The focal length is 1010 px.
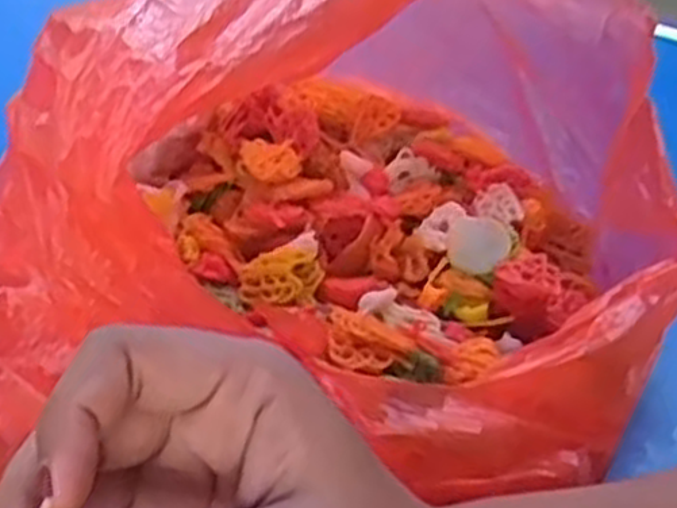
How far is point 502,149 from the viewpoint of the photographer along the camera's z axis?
1.719ft

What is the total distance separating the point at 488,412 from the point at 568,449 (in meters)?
0.046

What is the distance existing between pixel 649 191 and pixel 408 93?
0.134 m

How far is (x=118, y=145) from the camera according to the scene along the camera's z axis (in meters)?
0.327

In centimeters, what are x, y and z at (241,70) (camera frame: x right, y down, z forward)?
(-3.5, -6.6, 36.1)

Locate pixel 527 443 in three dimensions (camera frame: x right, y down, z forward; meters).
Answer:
(0.068, 0.069, 0.373)

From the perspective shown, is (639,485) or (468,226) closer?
(639,485)

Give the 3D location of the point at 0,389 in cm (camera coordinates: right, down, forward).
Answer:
(-12.1, 4.9, 35.8)

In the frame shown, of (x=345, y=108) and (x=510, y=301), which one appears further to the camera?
(x=345, y=108)

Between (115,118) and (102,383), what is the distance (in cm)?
12.3

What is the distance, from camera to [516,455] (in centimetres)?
36.7

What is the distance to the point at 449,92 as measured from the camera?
52.0 centimetres

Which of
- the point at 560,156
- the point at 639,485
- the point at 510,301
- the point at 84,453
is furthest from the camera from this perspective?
the point at 560,156

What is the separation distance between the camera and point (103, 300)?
1.135 ft

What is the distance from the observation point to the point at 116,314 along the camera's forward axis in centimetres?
34.8

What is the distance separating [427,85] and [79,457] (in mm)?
340

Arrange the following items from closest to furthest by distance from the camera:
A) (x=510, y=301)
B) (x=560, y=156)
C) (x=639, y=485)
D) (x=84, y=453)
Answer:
(x=84, y=453)
(x=639, y=485)
(x=510, y=301)
(x=560, y=156)

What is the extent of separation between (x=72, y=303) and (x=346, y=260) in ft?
0.510

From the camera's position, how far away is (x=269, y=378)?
25.6 cm

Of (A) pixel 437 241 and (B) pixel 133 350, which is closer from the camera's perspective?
(B) pixel 133 350

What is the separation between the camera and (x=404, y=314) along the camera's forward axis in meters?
0.433

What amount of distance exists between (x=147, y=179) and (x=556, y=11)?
21.0 cm

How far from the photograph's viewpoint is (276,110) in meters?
0.519
